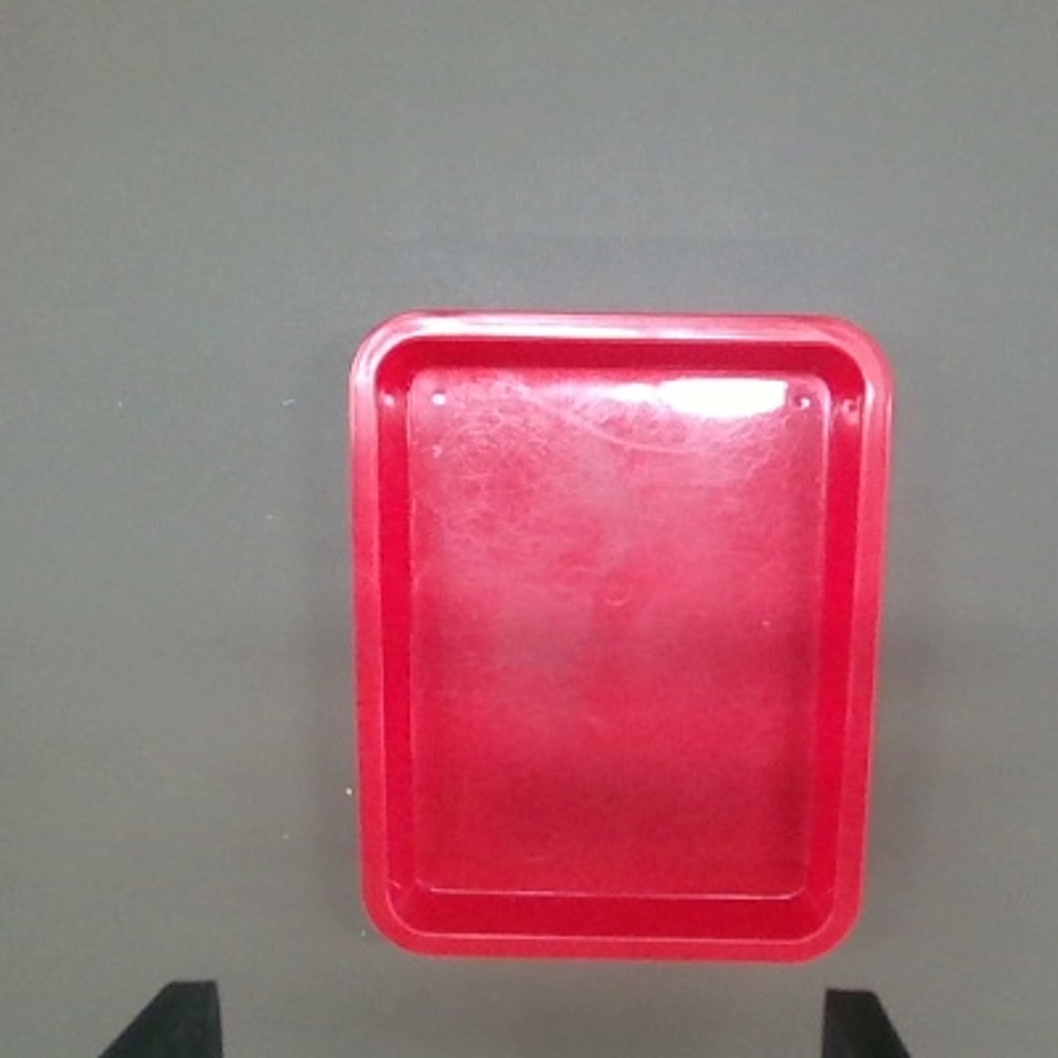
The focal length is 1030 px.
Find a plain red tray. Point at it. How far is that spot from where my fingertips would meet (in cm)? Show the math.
Where the fingertips would meet: pixel (531, 1011), depth ~ 16.4 cm
Plain red tray: pixel (620, 636), depth ~ 54.5 cm
Forward = object depth - fingertip depth = 54.5 - 16.4 = 38.1 cm
Right of the fingertips ~ 2.2 cm
Down from the fingertips ~ -6.1 cm
Distance = sqrt(forward**2 + right**2 + down**2) = sqrt(38.1**2 + 2.2**2 + (-6.1)**2) = 38.6 cm
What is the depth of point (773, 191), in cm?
50.6
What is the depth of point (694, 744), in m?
0.554
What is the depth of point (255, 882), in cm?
57.3
